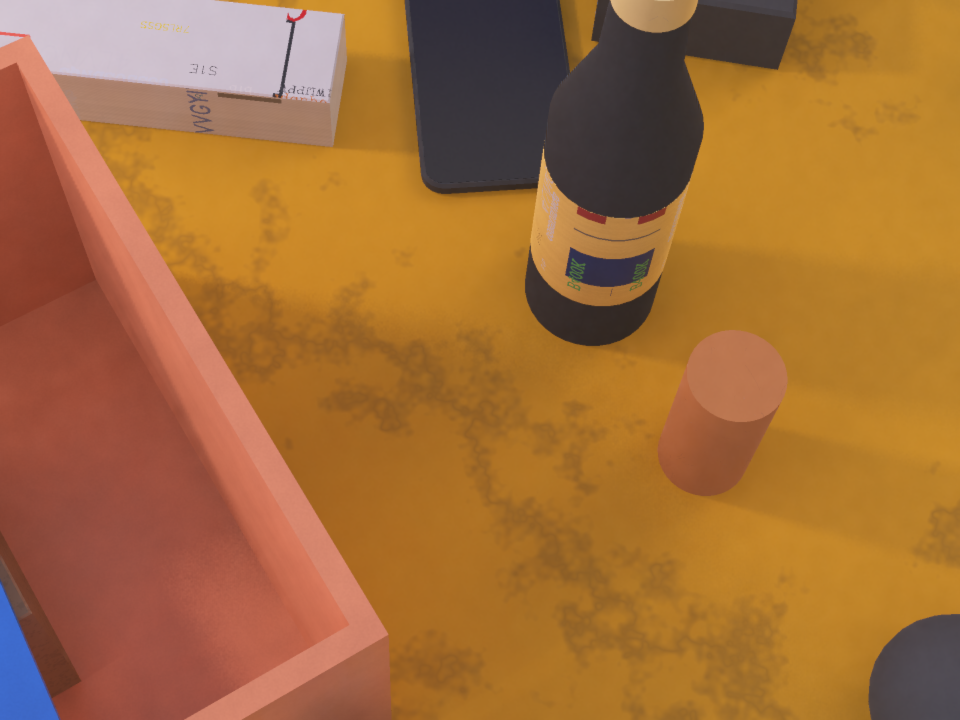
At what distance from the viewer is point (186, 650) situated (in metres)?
0.669

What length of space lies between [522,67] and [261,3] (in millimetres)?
135

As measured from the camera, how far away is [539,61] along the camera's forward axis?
79.4 centimetres

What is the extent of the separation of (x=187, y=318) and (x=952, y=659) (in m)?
0.313

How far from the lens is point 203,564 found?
68.5cm

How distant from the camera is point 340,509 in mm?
701

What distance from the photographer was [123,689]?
0.661m

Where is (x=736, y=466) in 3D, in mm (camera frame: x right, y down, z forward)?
(107, 45, 683)

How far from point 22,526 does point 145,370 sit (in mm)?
86

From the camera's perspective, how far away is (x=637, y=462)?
716 millimetres

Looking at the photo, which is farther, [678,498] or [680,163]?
[678,498]

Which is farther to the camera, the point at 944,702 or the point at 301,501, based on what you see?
the point at 944,702

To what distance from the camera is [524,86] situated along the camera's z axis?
787 millimetres

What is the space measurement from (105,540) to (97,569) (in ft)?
0.042

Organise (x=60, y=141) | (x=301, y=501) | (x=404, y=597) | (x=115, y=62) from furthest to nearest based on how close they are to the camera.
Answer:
(x=115, y=62) → (x=404, y=597) → (x=60, y=141) → (x=301, y=501)

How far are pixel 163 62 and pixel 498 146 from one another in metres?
0.160

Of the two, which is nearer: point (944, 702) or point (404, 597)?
point (944, 702)

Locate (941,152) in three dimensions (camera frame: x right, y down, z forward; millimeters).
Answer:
(224, -101, 791)

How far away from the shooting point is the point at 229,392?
21.14 inches

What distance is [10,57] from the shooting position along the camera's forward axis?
58.9 centimetres

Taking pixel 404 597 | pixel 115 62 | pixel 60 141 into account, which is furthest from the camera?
pixel 115 62

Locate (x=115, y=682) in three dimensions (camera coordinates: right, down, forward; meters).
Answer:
(-0.148, 0.131, 0.662)

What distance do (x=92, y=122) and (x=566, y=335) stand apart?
250 millimetres
